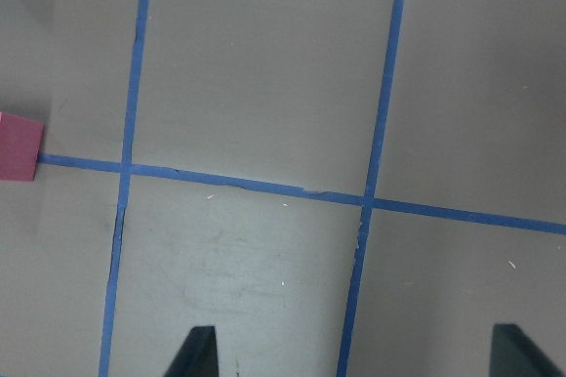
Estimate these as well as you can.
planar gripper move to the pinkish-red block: left by 11.5 inches and up by 2.6 inches
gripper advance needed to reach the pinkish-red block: 10.7 inches
